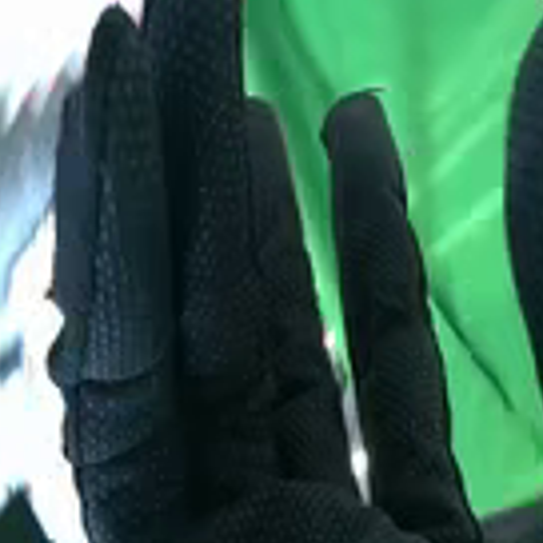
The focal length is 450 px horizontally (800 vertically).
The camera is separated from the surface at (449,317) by 1.42 m.
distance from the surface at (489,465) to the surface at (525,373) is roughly 0.22 m
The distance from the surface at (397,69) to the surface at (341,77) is 0.16 m.
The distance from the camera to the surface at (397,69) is 1.28 m.
